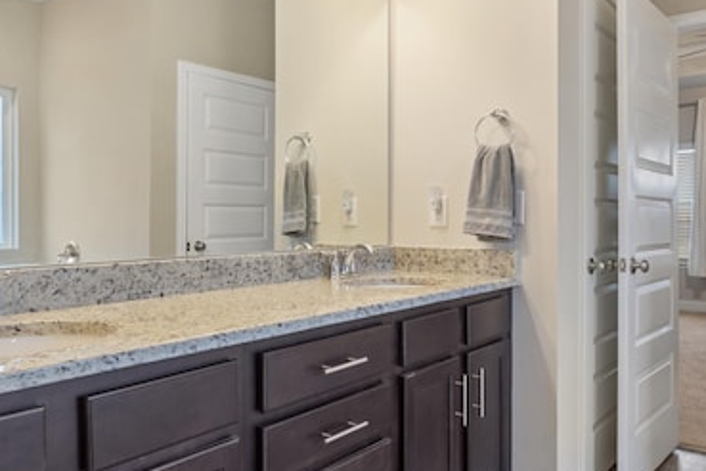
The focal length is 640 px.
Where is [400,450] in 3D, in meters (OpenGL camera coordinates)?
(0.13, -0.60, -1.80)

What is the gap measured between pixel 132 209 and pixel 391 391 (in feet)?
2.92

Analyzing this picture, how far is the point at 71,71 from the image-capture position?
5.51 ft

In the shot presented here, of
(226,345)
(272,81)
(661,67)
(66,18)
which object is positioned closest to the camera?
(226,345)

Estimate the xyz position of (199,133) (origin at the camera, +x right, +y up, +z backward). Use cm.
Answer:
(-49, 33, -204)

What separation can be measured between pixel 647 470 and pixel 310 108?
2.06 meters

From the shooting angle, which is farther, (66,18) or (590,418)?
(590,418)

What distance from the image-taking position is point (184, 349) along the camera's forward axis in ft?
3.93

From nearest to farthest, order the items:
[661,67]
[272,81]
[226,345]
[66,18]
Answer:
[226,345] → [66,18] → [272,81] → [661,67]

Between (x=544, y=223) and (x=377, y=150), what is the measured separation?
29.5 inches

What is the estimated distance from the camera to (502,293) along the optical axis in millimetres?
2304

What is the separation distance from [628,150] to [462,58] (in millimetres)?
737

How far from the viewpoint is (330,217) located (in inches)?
98.7

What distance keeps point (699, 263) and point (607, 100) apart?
5661 millimetres

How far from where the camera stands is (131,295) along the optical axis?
5.75ft

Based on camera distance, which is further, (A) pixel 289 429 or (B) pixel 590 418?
(B) pixel 590 418

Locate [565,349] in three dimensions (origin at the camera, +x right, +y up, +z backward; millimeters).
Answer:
(777, -418, -2378)

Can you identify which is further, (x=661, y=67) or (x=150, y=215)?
(x=661, y=67)

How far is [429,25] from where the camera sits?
8.51ft

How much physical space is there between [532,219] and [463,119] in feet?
1.57

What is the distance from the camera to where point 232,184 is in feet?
7.04

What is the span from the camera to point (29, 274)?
5.02ft

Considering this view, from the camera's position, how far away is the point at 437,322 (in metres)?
1.94
